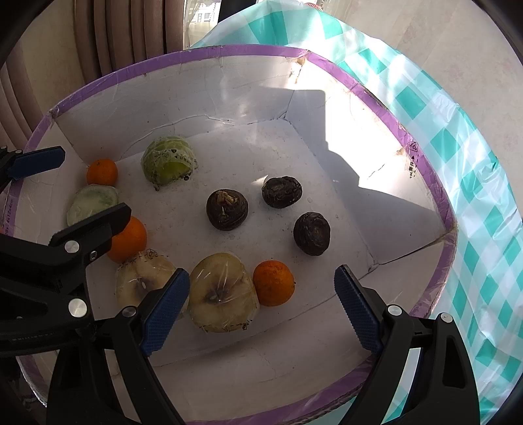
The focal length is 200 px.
To drag the dark brown round fruit seen at x=311, y=232 away from the green fruit seen at x=167, y=160, should I pull it rightward in the picture? Answer: Yes.
To keep the green fruit seen at x=167, y=160 in the shot while discarding one half, left or right, which half goes? Answer: Right.
